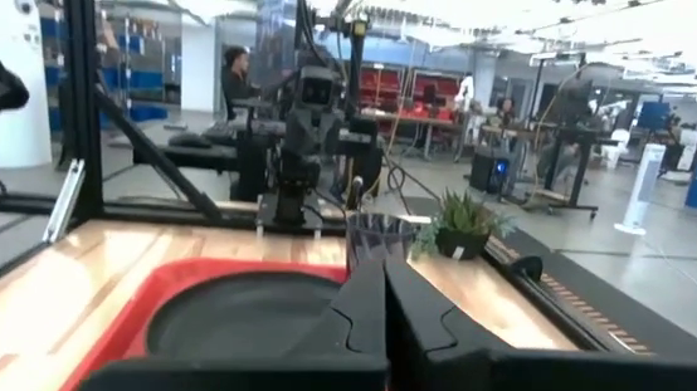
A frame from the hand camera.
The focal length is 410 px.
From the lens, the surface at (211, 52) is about 4.296 meters away.
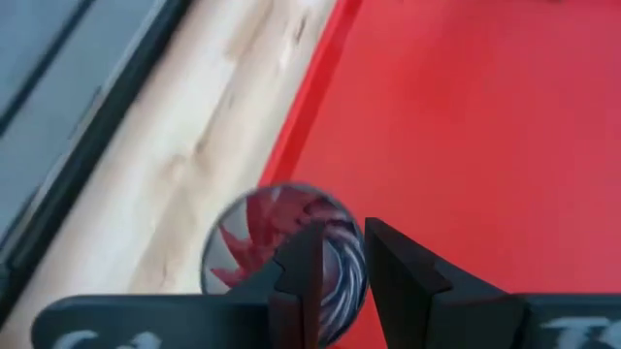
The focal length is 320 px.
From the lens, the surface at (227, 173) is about 0.310 meters away.
